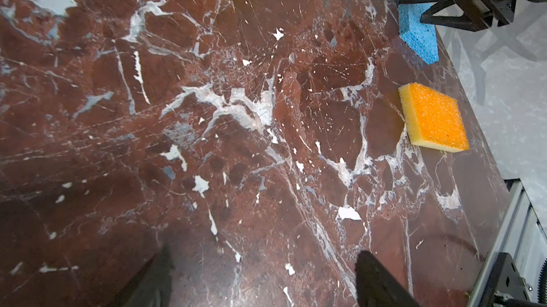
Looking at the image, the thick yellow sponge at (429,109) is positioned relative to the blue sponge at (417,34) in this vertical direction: down.
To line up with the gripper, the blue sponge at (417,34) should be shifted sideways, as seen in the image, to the left.
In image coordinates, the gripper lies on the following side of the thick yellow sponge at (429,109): left.
